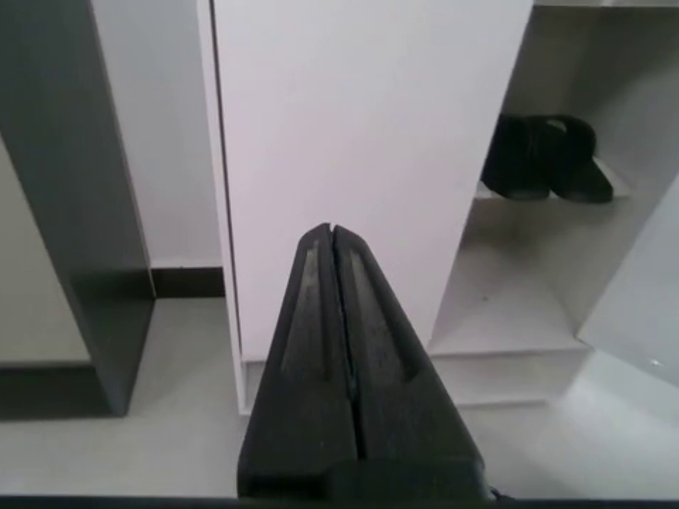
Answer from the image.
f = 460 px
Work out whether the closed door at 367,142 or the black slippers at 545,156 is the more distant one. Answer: the black slippers
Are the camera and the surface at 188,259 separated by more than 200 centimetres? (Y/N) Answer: N
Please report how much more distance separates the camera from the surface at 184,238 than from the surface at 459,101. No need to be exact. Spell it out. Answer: thirty-six centimetres
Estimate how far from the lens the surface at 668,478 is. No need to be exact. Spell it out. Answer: sixty-nine centimetres
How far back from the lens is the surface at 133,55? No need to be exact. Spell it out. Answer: sixty centimetres
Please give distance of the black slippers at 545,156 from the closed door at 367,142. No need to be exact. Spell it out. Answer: twenty-nine centimetres
